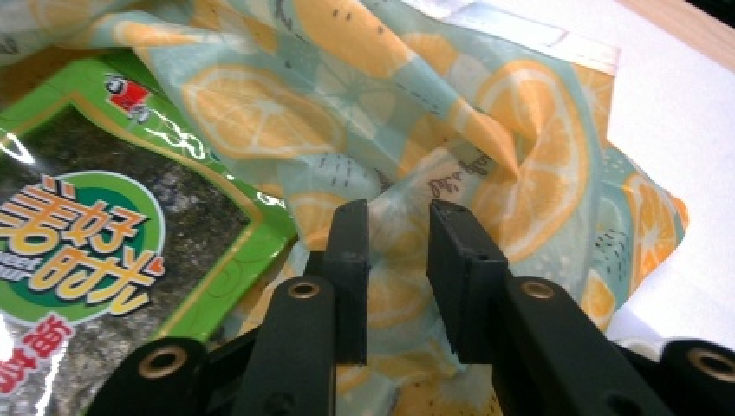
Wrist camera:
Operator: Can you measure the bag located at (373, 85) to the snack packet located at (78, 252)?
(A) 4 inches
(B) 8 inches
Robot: A
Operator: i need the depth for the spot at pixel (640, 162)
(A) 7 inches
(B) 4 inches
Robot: A
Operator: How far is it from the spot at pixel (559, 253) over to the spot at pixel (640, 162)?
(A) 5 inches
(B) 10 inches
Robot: A
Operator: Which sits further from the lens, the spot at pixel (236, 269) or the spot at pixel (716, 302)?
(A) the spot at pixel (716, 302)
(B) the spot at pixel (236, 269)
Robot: A
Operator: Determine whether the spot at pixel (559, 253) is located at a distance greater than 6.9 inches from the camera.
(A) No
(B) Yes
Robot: A
